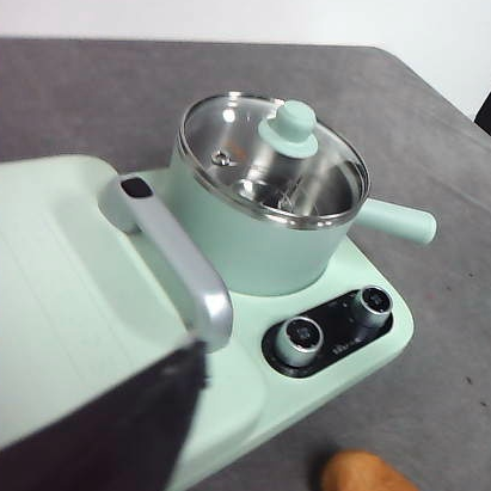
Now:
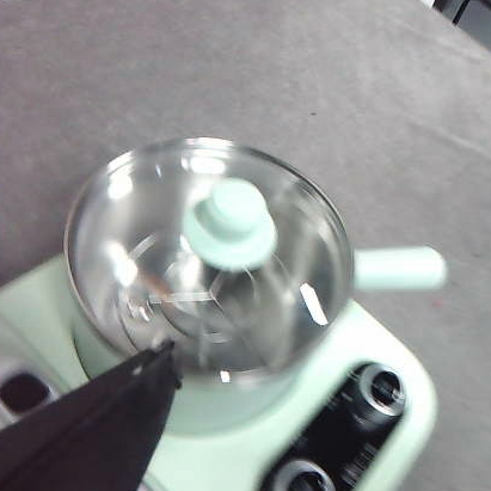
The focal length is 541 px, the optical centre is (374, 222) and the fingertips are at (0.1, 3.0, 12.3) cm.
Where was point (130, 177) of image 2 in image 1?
[230, 108]
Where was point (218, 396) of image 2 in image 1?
[257, 227]
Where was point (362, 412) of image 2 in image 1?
[354, 316]
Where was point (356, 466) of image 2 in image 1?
[345, 347]
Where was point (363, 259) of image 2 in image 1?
[370, 202]
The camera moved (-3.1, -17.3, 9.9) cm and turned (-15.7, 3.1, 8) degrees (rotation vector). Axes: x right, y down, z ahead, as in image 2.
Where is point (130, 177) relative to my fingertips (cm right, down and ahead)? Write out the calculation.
In image 1: (230, 108)
Lens distortion: small
With the camera's turn undone = (230, 108) rotated by (15.7, -3.1, -8) degrees = (155, -37)
Disparity in y = -37 − 177 = -214 px
Pixels from centre = -37 − 222 = -259 px
Depth = (focal length × move down − pixels from centre × move ahead) ÷ disparity = (541 × (-17.3) − (-259) × 9.9) ÷ (-214) = (-9359.3 − (-2564.1)) ÷ (-214) = -6795.2 ÷ (-214) = 31.8 cm
Right of the camera = (x − centre x) × depth ÷ focal length = (130 − 374) × 31.8 ÷ 541 = -14.3 cm
Down from the camera = (y − centre y) × depth ÷ focal length = (177 − 222) × 31.8 ÷ 541 = -2.6 cm
From the fingertips = (right, down, depth) − fingertips = (-14.3, -2.6, 31.8) − (0.1, 3.0, 12.3) = (-14.4, -5.6, 19.5) cm
Between the fingers? no
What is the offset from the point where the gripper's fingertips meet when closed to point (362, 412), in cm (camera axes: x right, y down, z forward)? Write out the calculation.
In image 1: (354, 316)
Lens distortion: small
With the camera's turn undone = (354, 316) rotated by (15.7, -3.1, -8) degrees = (328, 171)
Disparity in y = 171 − 412 = -241 px
Pixels from centre = 171 − 222 = -51 px
Depth = (focal length × move down − pixels from centre × move ahead) ÷ disparity = (541 × (-17.3) − (-51) × 9.9) ÷ (-241) = (-9359.3 − (-504.9)) ÷ (-241) = -8854.4 ÷ (-241) = 36.7 cm
Right of the camera = (x − centre x) × depth ÷ focal length = (362 − 374) × 36.7 ÷ 541 = -0.8 cm
Down from the camera = (y − centre y) × depth ÷ focal length = (412 − 222) × 36.7 ÷ 541 = 12.9 cm
From the fingertips = (right, down, depth) − fingertips = (-0.8, 12.9, 36.7) − (0.1, 3.0, 12.3) = (-0.9, 9.9, 24.4) cm
Between the fingers? no
